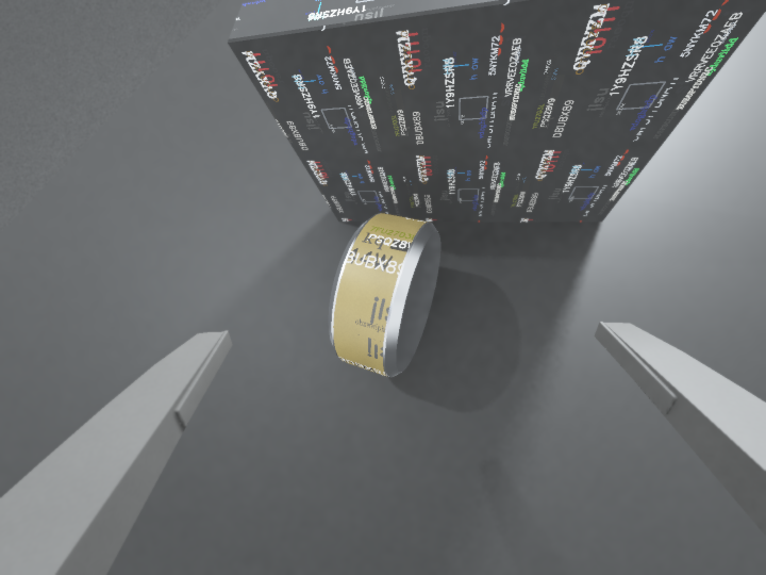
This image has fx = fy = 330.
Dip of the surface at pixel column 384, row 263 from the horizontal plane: 1°
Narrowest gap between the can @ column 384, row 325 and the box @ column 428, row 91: 2.7 centimeters
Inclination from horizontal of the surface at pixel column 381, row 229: 27°
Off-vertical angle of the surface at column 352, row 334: 43°
